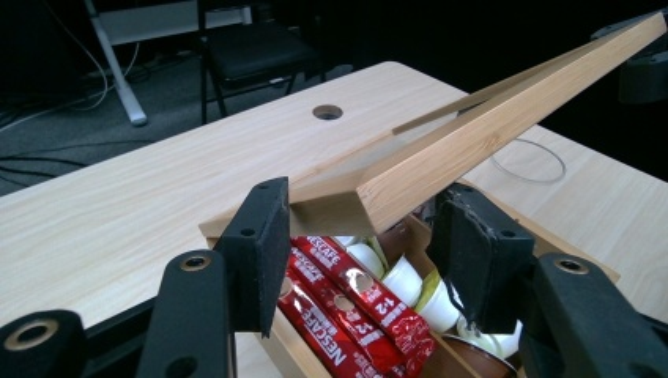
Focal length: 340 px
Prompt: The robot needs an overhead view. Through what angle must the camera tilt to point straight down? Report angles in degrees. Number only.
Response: 47

